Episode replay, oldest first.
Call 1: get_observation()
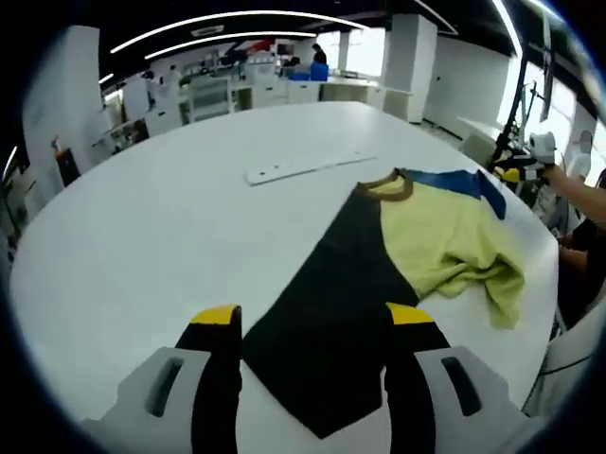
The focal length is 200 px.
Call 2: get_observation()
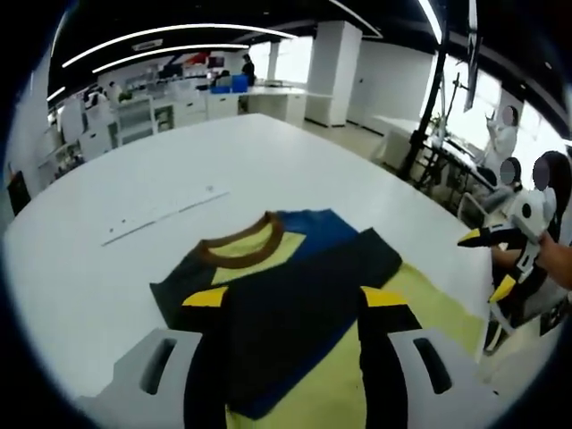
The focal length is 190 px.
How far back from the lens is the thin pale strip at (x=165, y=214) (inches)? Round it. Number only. 11
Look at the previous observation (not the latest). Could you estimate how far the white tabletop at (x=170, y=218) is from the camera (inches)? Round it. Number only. 11
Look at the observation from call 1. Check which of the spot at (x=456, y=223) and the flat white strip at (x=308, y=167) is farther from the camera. flat white strip at (x=308, y=167)
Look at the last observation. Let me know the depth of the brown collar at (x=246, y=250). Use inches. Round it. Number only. 10
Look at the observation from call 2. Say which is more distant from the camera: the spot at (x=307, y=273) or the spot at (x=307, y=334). spot at (x=307, y=273)
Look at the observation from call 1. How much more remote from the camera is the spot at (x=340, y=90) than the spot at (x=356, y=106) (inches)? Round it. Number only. 70
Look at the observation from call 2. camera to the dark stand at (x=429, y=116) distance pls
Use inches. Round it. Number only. 20
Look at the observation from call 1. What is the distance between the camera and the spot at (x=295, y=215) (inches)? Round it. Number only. 11
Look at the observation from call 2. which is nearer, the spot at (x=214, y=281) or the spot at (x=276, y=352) spot at (x=276, y=352)
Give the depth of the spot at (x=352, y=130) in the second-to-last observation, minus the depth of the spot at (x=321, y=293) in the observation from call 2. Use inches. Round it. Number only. 13
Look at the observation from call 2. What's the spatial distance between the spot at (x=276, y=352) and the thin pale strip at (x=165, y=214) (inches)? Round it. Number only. 11
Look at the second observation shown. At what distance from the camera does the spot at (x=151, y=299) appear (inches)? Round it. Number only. 7
